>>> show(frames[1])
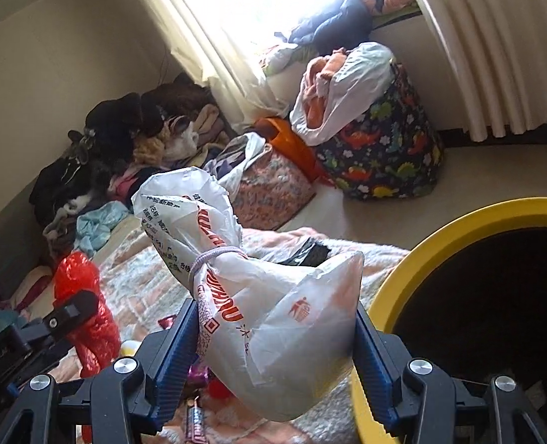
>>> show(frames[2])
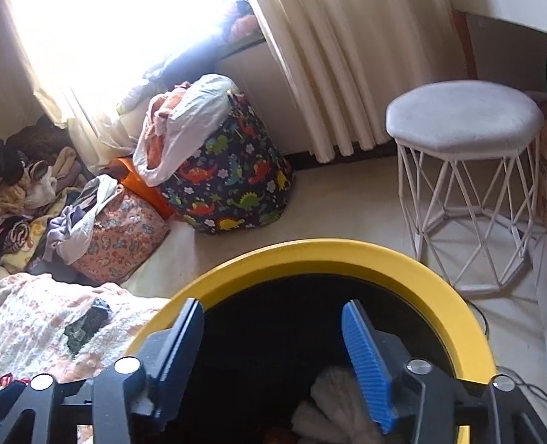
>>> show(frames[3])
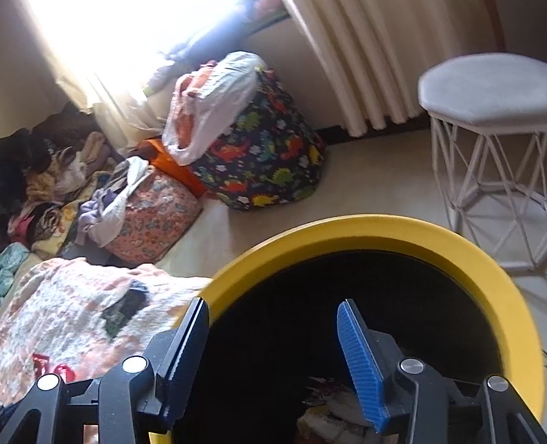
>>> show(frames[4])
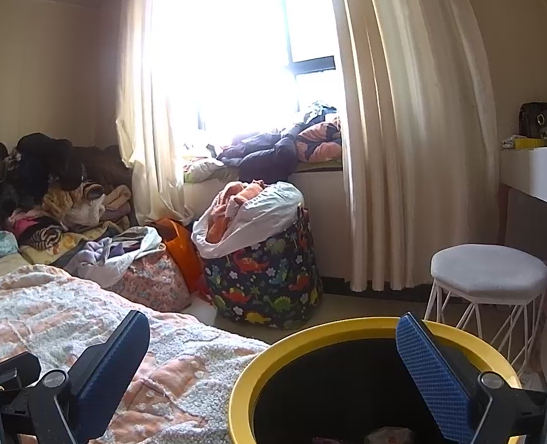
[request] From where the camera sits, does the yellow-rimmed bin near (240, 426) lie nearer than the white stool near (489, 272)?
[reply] Yes.
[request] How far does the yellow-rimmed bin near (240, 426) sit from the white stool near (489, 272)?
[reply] Approximately 67.4 cm.
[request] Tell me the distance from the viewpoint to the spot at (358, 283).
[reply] Approximately 129.6 cm.
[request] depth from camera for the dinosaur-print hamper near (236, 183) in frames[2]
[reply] Approximately 111.0 cm.
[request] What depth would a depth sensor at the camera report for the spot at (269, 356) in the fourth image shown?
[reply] Approximately 30.5 cm.
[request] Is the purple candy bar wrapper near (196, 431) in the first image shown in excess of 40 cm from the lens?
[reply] No.
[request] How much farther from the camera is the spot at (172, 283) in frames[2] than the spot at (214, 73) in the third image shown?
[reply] 18.7 cm.
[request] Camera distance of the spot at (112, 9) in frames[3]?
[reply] Approximately 142.7 cm.
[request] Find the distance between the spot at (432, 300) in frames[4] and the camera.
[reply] Approximately 73.7 cm.
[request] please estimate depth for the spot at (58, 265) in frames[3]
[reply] Approximately 64.2 cm.
